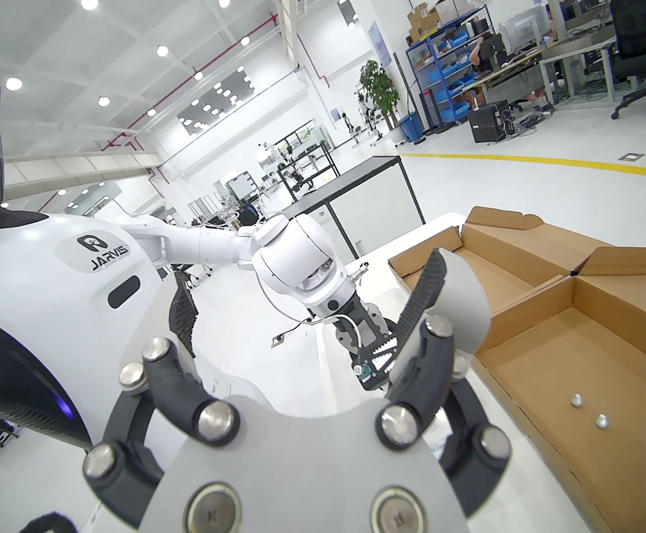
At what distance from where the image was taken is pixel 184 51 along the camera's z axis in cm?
467.6

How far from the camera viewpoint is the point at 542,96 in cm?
298.4

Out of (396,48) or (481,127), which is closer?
(481,127)

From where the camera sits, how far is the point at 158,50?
4216 millimetres

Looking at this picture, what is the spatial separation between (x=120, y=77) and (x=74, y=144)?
192.9 cm

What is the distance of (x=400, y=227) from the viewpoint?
3.776 feet

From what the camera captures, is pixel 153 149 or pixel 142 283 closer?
pixel 142 283

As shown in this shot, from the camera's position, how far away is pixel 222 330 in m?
2.696

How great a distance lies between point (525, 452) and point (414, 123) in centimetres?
506.6

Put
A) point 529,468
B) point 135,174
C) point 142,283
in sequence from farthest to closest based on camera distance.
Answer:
1. point 135,174
2. point 142,283
3. point 529,468

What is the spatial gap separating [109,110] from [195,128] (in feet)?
5.765

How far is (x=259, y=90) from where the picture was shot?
5.877 m

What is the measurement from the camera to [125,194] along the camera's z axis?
5.892 metres

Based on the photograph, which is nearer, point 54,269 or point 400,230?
point 54,269

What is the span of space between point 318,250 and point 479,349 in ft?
1.145

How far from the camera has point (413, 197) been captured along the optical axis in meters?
1.109

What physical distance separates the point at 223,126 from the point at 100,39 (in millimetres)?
2740

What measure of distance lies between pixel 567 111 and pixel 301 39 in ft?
17.955

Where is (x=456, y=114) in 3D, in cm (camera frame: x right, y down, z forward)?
(240.3, -236.7, 384.8)

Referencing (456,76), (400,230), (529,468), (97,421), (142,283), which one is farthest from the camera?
(456,76)

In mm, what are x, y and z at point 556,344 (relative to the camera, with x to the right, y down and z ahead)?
(392, 138, 357)

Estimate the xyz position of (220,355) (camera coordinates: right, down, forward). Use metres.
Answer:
(-0.859, 0.918, 2.308)

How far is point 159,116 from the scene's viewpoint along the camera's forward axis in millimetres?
5756
